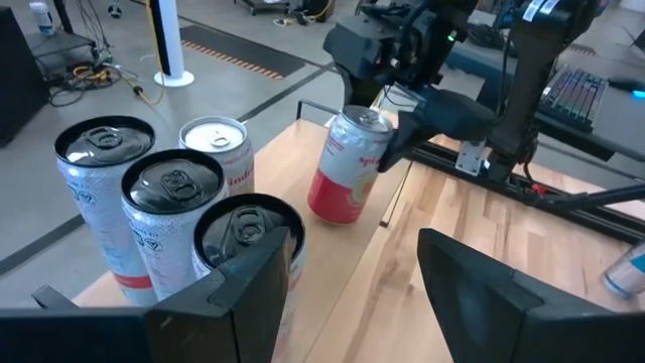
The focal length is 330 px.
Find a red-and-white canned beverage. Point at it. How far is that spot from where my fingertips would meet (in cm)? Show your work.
Where the fingertips would meet: pixel (355, 242), depth: about 11.0 cm
Red-and-white canned beverage: pixel (347, 165), depth: about 31.8 cm
Forward = object depth - fingertip depth = 31.8 - 11.0 = 20.8 cm
Right of the fingertips: about 1.1 cm
Down from the fingertips: about -3.8 cm
Straight-line distance = sqrt(forward^2 + right^2 + down^2) = sqrt(20.8^2 + 1.1^2 + (-3.8)^2) = 21.2 cm
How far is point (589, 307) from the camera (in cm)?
5.8
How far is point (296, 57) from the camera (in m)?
3.277
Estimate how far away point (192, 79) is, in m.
2.681
